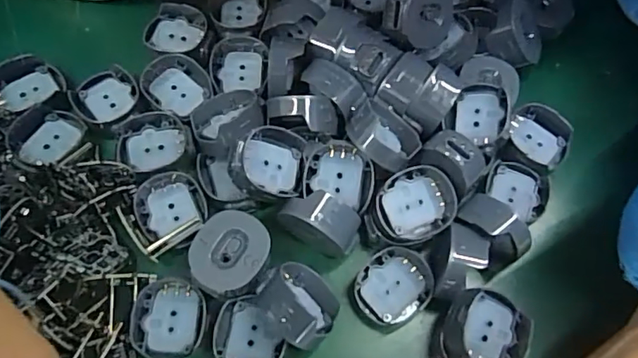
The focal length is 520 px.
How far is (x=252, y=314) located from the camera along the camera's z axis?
0.182 m

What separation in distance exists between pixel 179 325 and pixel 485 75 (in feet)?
0.509

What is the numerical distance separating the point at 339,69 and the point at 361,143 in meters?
0.037

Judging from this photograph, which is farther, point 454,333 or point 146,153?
point 146,153

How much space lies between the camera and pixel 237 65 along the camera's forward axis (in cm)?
22.2

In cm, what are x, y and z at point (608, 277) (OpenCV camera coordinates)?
(11.3, 3.8, 19.9)

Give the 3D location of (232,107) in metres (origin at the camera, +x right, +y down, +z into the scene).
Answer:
(-0.035, -0.029, 0.212)

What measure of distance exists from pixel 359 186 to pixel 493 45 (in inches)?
3.44

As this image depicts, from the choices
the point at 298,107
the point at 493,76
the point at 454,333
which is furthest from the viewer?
the point at 493,76

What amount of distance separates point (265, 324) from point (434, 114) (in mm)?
101

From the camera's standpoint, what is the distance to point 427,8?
21.0 cm

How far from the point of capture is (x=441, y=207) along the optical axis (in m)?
0.189

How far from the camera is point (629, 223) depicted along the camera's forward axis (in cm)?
16.1

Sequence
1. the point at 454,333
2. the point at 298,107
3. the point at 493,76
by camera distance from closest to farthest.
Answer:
the point at 454,333
the point at 298,107
the point at 493,76

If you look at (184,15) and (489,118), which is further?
(184,15)

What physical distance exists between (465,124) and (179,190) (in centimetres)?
11.3

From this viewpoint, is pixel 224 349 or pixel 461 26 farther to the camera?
pixel 461 26

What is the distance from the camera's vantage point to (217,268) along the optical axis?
17.4cm

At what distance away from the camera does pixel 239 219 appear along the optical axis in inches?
7.08

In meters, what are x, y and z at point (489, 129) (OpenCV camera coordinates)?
(0.065, -0.019, 0.198)

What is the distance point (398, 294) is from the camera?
185 mm

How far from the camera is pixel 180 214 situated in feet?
0.639

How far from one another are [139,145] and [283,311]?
3.59 inches
